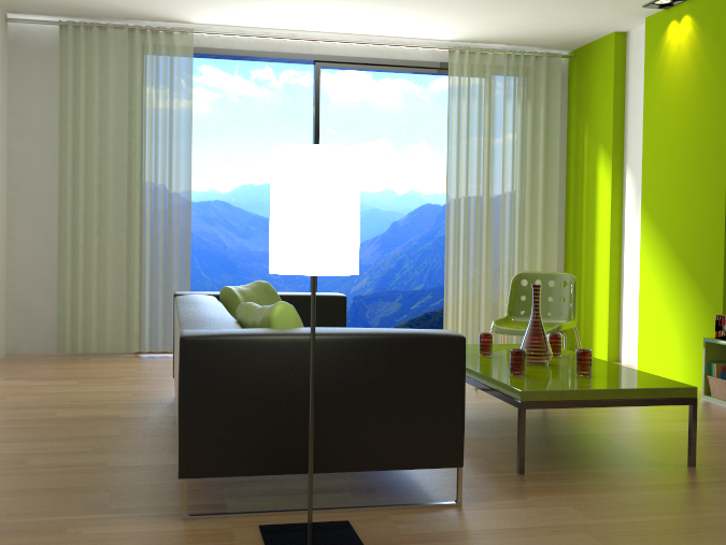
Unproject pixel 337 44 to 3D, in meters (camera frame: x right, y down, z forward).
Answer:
(-0.21, -1.90, 7.95)

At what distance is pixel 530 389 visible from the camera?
3.94 metres

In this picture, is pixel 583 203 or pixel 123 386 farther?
pixel 583 203

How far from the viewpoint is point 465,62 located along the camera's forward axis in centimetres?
805

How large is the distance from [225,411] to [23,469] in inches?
47.0

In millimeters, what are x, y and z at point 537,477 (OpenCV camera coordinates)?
(709, 835, 3868)

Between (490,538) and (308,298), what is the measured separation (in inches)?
108

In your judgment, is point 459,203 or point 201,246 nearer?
point 459,203

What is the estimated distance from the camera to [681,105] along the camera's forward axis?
6.50 metres

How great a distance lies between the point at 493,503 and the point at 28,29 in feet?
18.8

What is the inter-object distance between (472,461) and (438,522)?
0.92 meters

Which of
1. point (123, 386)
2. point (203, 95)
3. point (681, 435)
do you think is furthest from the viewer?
point (203, 95)

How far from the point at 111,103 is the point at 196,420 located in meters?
4.83

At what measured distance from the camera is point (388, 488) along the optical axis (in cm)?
368

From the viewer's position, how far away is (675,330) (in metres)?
6.56

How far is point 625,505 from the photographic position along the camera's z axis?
137 inches

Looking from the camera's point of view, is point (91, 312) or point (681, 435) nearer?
point (681, 435)

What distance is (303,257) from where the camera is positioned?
290 centimetres

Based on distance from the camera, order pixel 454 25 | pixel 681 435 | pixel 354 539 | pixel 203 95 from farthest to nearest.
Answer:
1. pixel 203 95
2. pixel 454 25
3. pixel 681 435
4. pixel 354 539

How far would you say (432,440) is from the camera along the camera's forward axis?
340cm

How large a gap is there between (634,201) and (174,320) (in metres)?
3.97

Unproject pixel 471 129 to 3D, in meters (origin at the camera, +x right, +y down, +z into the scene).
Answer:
(0.93, -1.22, 8.11)

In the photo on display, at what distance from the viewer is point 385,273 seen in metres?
14.3
